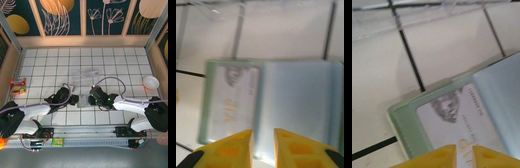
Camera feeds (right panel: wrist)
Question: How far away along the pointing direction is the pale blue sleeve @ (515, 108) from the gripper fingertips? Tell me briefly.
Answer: Still 0.081 meters.

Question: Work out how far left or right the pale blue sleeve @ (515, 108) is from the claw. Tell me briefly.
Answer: About 0.048 meters right.

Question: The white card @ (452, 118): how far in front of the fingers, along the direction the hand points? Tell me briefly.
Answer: Around 0.053 meters forward.

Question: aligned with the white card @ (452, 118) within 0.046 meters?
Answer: Yes.

